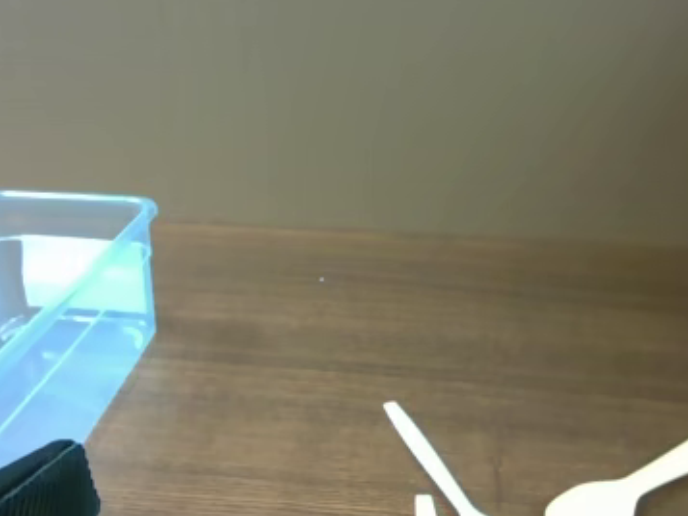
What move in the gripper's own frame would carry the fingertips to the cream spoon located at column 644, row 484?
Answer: Right 13.6 cm; down 19.1 cm; forward 18.7 cm
